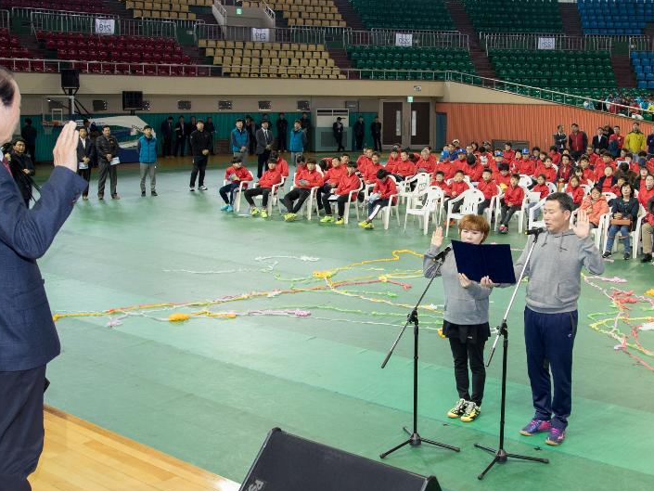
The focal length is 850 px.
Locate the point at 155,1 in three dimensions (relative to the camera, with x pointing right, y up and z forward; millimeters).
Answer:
(-6417, 9223, 33041)

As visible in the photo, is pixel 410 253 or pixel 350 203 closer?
pixel 410 253

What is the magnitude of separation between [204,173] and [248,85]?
8.43 metres

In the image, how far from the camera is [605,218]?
13.1m

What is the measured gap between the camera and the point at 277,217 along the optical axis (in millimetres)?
16754

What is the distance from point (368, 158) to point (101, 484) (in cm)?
1258

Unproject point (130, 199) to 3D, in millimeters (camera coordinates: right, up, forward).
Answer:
(-4241, 1011, 19104)

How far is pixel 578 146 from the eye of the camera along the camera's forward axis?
2319 centimetres

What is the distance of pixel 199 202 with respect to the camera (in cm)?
1855

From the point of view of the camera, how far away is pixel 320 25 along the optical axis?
114ft

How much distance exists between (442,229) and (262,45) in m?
26.2

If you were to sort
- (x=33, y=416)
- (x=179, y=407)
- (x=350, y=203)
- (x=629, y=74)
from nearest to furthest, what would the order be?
(x=33, y=416), (x=179, y=407), (x=350, y=203), (x=629, y=74)

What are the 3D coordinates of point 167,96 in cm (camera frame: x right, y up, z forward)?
(-522, 491, 2887)

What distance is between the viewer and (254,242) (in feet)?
45.5

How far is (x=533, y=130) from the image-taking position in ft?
97.2

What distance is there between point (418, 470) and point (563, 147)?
67.6ft

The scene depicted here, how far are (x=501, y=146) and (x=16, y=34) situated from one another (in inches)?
643

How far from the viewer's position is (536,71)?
109ft

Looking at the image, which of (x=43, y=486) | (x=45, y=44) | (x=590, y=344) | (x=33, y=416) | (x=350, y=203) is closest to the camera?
(x=33, y=416)

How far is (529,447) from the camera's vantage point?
5.80m

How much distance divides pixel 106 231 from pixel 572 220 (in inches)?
390

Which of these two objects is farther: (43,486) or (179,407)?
(179,407)
